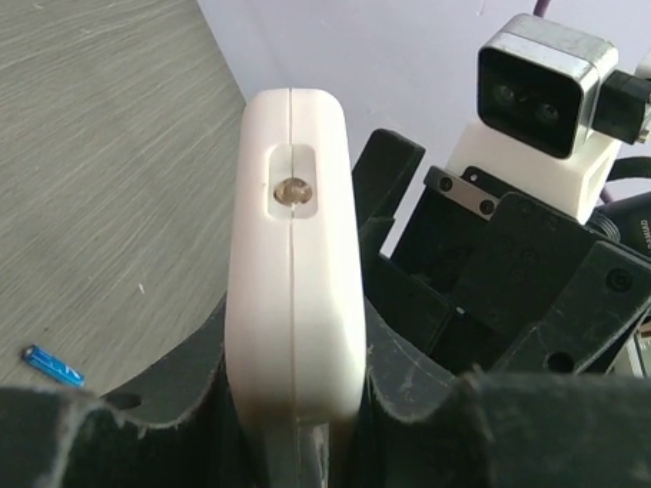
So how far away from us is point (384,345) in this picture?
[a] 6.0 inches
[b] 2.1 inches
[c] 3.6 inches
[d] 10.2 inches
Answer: c
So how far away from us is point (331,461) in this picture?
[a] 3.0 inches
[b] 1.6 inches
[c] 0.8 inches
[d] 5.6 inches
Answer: a
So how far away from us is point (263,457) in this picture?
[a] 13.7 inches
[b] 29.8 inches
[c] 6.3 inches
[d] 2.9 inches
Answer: d
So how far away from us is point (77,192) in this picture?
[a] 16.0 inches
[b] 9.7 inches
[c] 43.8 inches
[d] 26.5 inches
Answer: a
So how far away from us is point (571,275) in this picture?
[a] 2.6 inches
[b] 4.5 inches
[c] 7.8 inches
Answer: c
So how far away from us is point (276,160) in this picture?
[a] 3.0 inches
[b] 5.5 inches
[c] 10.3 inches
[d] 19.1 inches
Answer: a
